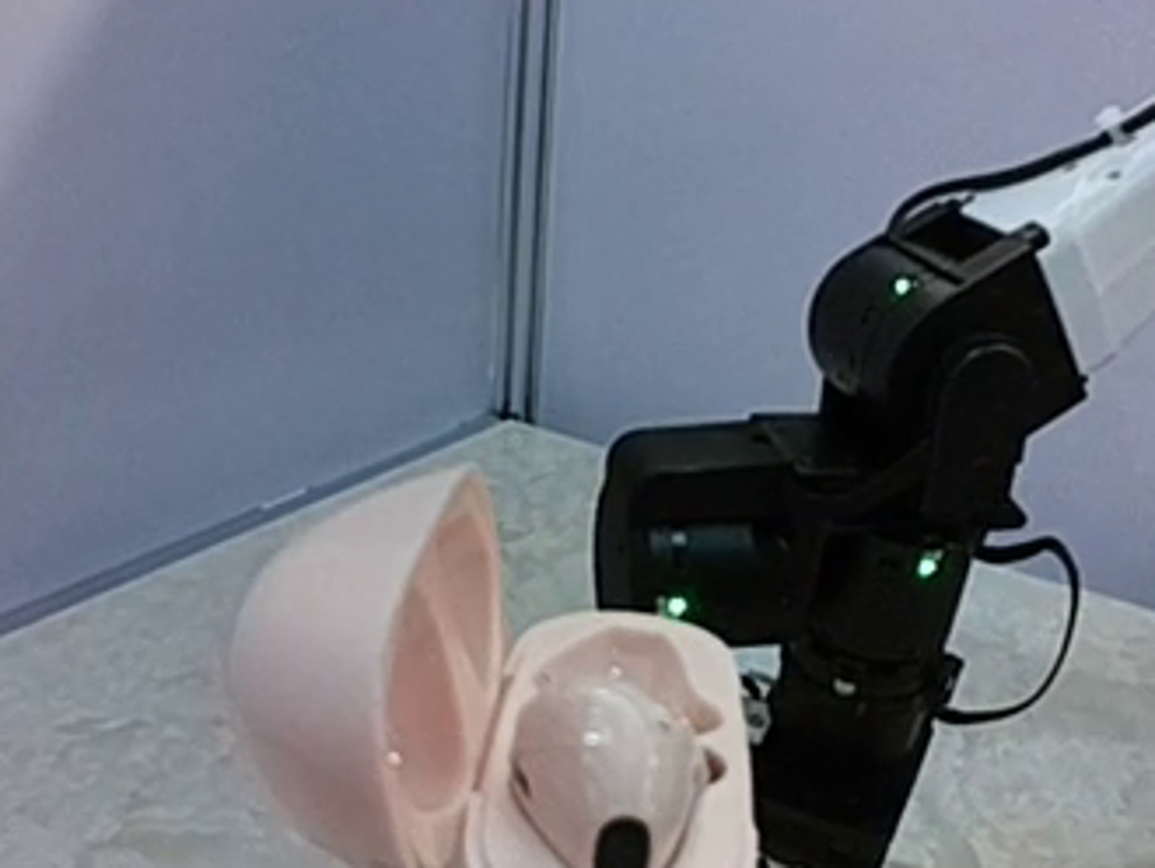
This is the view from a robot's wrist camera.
Question: Relative position in the image: is the pale pink charging case at (376, 691) right or left of the earbud?
Answer: left

Question: Given a maximum jaw aperture of 3 cm, is the earbud too wide to be grasped between the jaws?
Answer: Nope.

